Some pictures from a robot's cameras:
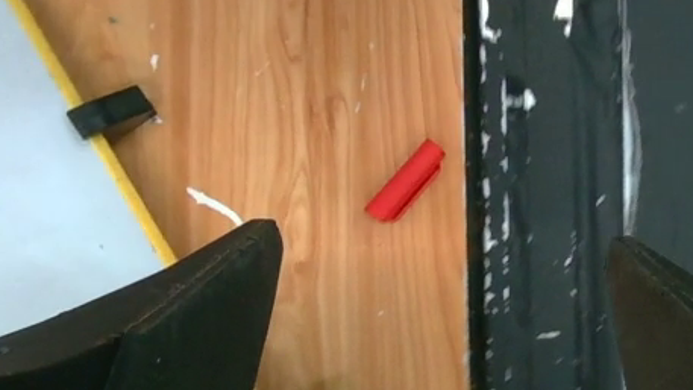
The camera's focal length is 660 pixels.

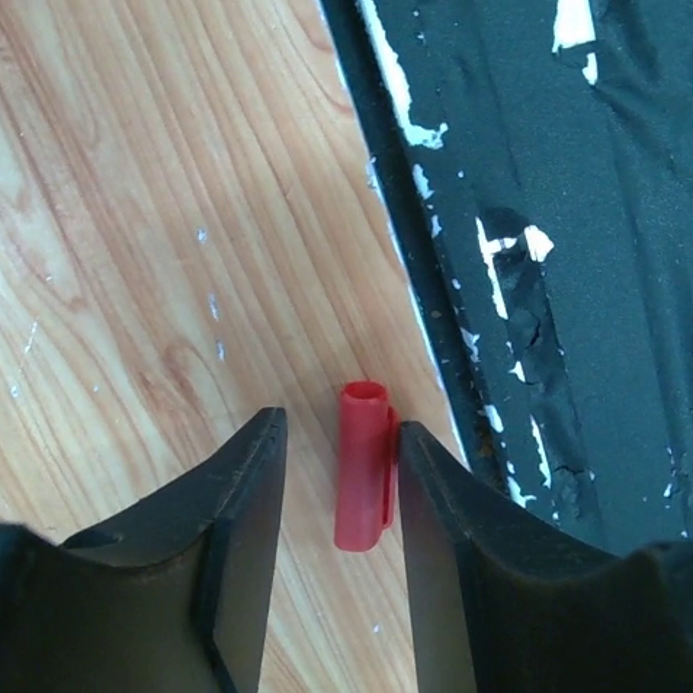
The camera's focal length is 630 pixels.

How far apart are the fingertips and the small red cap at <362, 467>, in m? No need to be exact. Roughly 0.01 metres.
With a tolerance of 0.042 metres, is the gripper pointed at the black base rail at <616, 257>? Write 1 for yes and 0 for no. 0
